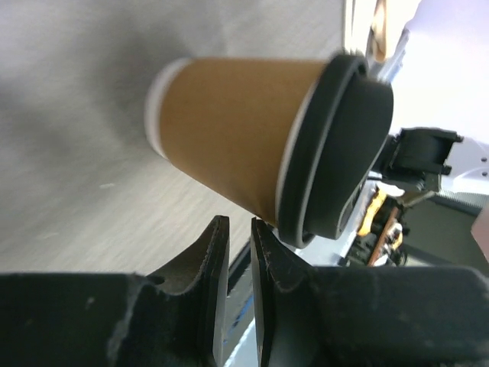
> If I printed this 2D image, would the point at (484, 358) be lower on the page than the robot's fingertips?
yes
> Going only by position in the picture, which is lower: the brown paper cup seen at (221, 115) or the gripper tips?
the gripper tips
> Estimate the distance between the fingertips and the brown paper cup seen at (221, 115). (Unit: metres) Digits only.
0.054
